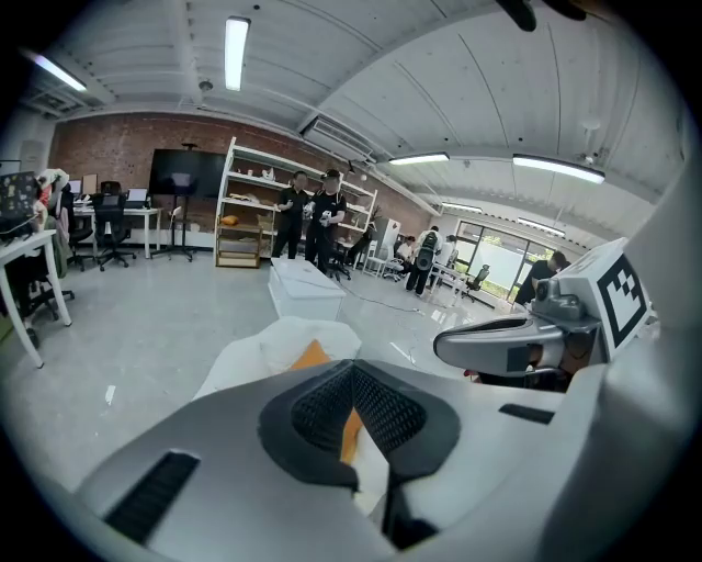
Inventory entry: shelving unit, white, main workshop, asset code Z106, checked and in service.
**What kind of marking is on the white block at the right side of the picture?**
A black-and-white square fiducial marker

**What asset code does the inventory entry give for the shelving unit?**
Z106

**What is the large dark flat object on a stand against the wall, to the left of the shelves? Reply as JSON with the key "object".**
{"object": "TV screen"}

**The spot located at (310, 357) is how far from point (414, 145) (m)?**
roughly 3.74 metres

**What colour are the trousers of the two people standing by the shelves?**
Black

